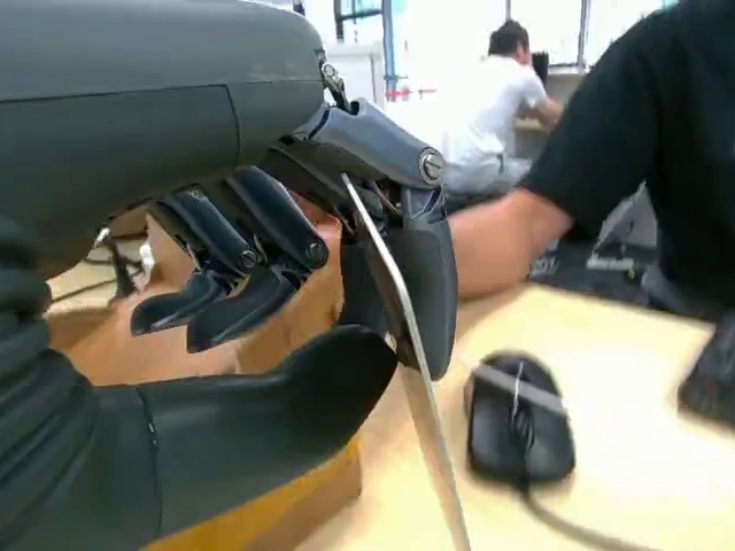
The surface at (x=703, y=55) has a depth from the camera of 47.5 cm.
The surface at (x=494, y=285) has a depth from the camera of 47.9 cm.
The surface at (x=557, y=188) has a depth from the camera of 52.0 cm.
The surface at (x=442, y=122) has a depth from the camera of 224.3 cm.
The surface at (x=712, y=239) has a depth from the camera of 53.2 cm.
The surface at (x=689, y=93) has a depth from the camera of 48.6 cm.
